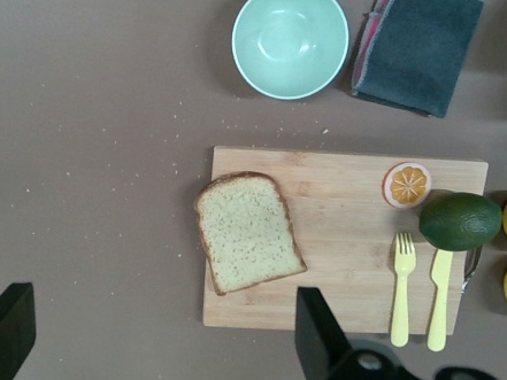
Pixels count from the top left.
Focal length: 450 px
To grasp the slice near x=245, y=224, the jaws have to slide right.
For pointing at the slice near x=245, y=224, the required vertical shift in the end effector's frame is down.
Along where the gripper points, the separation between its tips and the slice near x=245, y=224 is 0.348 m.
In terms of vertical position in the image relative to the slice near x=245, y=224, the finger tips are further down.
